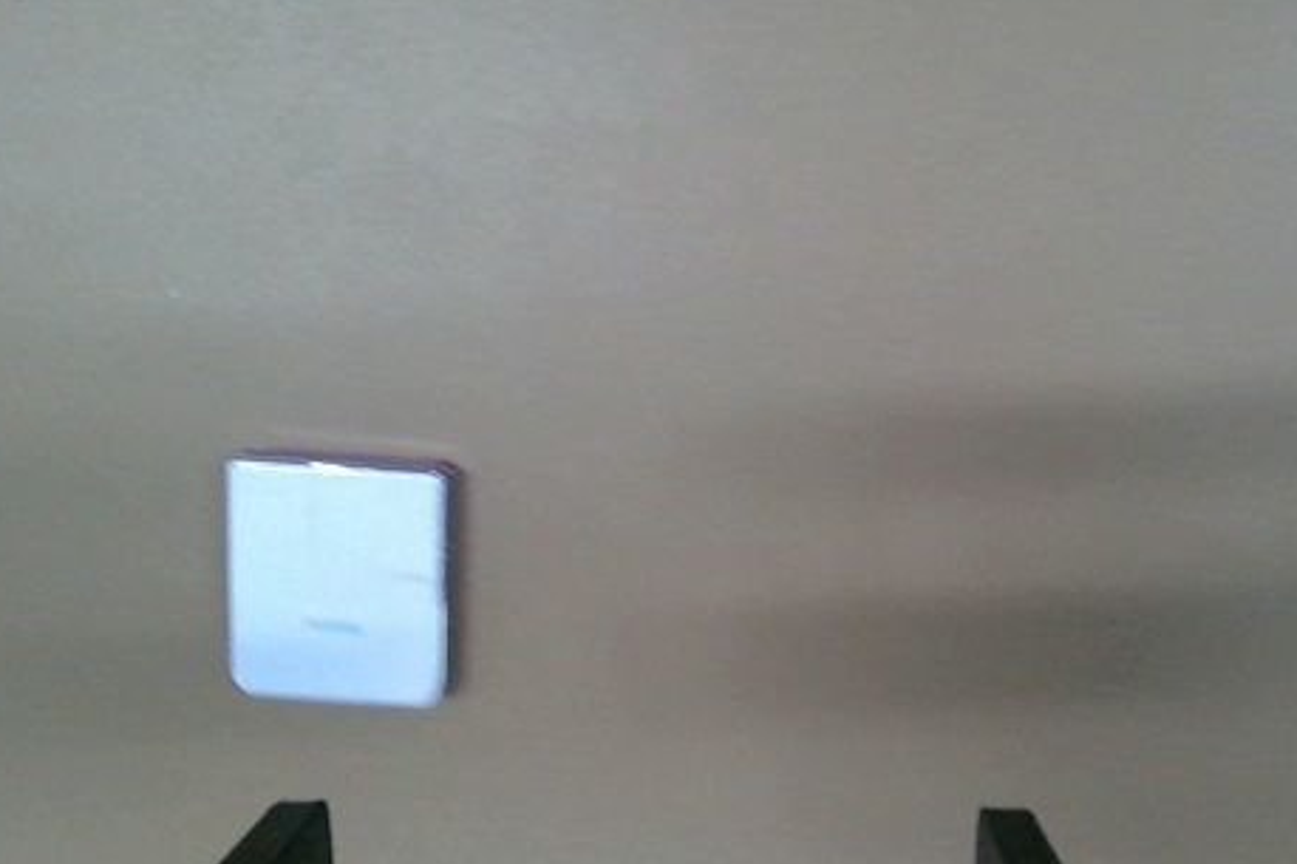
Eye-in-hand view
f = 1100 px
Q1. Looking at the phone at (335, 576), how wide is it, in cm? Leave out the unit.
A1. 7.8

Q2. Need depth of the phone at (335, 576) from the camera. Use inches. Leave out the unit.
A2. 14.8

